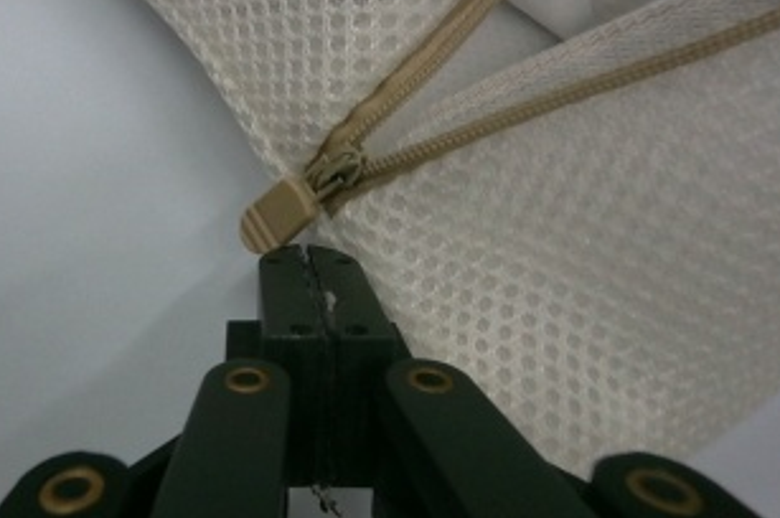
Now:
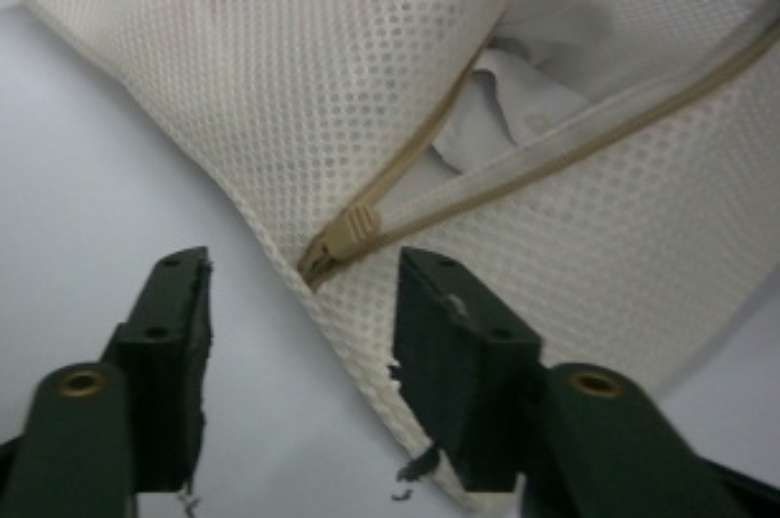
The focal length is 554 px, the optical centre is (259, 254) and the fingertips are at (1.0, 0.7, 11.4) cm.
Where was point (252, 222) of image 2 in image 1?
[232, 98]
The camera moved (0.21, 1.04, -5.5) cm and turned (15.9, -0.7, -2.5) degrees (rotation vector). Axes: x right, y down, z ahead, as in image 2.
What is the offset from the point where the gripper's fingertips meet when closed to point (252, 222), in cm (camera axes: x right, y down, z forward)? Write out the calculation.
In image 1: (232, 98)
Lens distortion: small
Corrected for the turn = (232, 98) rotated by (-15.9, 0.7, 2.5) degrees = (243, 255)
Disparity in y = 255 - 222 = 33 px
Pixels from centre = 255 - 254 = 1 px
Depth = (focal length * move down - pixels from centre * move ahead) / disparity = (554 * 1.04 - 1 * (-5.5)) / 33 = (576.16 - (-5.5)) / 33 = 581.66 / 33 = 17.6 cm
Right of the camera = (x - centre x) * depth / focal length = (252 - 259) * 17.6 / 554 = -0.2 cm
Down from the camera = (y - centre y) * depth / focal length = (222 - 254) * 17.6 / 554 = -1.0 cm
From the fingertips = (right, down, depth) - fingertips = (-0.2, -1.0, 17.6) - (1.0, 0.7, 11.4) = (-1.2, -1.7, 6.2) cm
Is that point where the fingertips would close? no
